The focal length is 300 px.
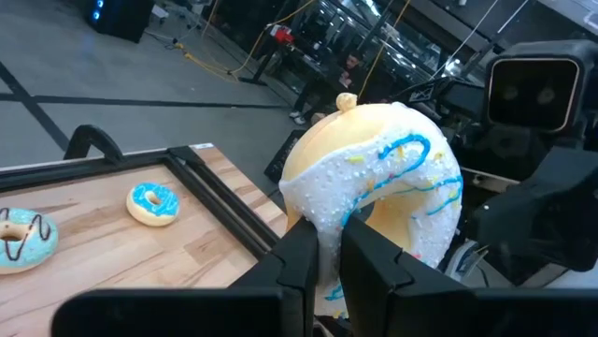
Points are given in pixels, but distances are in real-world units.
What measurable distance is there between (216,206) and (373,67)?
390.7 centimetres

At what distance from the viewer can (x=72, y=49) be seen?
8.467 feet

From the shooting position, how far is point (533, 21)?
3.208 meters

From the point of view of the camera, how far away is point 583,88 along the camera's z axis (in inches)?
6.53

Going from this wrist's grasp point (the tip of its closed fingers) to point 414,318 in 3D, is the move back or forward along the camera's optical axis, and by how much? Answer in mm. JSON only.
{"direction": "back", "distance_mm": 61}

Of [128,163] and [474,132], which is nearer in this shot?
[474,132]

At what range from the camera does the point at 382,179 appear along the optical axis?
0.345ft

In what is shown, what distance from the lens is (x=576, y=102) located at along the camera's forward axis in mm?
169

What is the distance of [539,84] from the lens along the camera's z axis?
0.178m

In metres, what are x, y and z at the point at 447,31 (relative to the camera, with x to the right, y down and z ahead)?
(1.764, -1.689, 3.619)

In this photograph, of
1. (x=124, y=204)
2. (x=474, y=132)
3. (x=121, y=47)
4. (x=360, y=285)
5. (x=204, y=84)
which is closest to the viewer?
(x=360, y=285)

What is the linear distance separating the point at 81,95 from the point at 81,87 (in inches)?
5.11

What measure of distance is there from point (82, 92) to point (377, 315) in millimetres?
2746

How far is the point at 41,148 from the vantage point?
5.260ft

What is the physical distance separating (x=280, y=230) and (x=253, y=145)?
2.628 metres

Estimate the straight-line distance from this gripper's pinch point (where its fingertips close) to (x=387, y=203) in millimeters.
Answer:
34

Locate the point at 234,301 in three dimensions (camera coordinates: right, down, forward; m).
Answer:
(-0.008, 0.015, 0.035)

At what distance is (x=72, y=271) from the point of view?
1.207ft

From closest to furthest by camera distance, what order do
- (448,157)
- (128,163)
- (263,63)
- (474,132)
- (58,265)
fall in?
(448,157), (474,132), (58,265), (128,163), (263,63)

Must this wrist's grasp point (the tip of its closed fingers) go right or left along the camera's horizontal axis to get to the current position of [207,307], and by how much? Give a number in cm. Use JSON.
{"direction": "left", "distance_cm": 2.1}

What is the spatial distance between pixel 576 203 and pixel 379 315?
5.82 inches

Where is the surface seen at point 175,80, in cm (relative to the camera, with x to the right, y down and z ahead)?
(-139.6, -100.4, 334.2)

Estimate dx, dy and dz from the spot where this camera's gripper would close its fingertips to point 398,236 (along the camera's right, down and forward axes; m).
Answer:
(0.030, 0.008, 0.016)

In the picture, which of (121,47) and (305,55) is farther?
(305,55)

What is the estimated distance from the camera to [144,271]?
425 mm

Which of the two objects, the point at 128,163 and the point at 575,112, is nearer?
the point at 575,112

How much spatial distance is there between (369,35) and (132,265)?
4.251m
